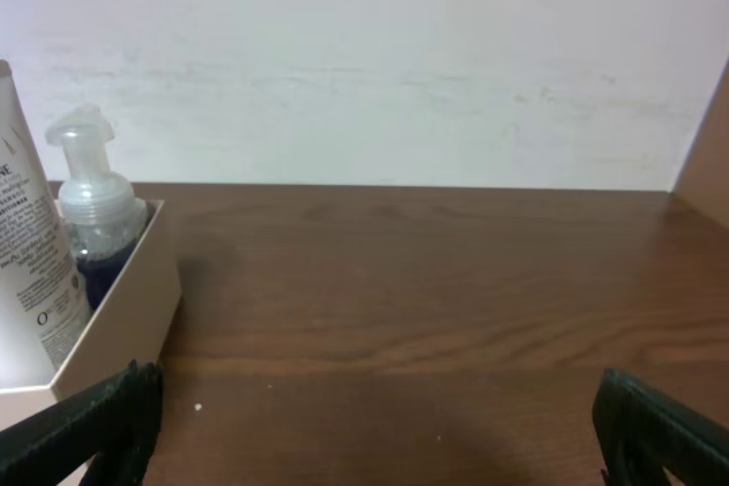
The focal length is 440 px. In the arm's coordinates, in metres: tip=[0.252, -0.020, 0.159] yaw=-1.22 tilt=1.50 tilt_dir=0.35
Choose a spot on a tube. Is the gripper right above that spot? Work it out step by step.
Tube: at (19, 309)
Going straight down, the gripper lands: below the image
Error right in the image ≈ -0.154 m
Error up in the image ≈ 0.084 m
Image right, in the arm's axes = (cos(yaw), sin(yaw)) = (cos(-1.22), sin(-1.22)) = (0.344, -0.939)
Image up, in the arm's axes = (-sin(yaw), cos(yaw)) = (0.939, 0.344)
Move = error right * image right + error up * image up = -0.154 * (0.344, -0.939) + 0.084 * (0.939, 0.344) = (0.026, 0.174) m
Target = tip + move = (0.252, -0.020) + (0.026, 0.174) = (0.278, 0.154) m
Distance to move = sqrt(0.026^2 + 0.174^2) = 0.176 m
Lined up (within 0.02 m)? 0.176 >= 0.02, so no
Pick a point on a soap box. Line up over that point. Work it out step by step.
Soap box: at (124, 335)
Going straight down, the gripper lands: below the image
Error right in the image ≈ -0.149 m
Error up in the image ≈ 0.134 m
Image right, in the arm's axes = (cos(yaw), sin(yaw)) = (cos(-1.22), sin(-1.22)) = (0.344, -0.939)
Image up, in the arm's axes = (-sin(yaw), cos(yaw)) = (0.939, 0.344)
Move = error right * image right + error up * image up = -0.149 * (0.344, -0.939) + 0.134 * (0.939, 0.344) = (0.075, 0.186) m
Target = tip + move = (0.252, -0.020) + (0.075, 0.186) = (0.327, 0.166) m
Distance to move = sqrt(0.075^2 + 0.186^2) = 0.201 m
Lined up before the move (within 0.02 m)? 0.201 >= 0.02, so no
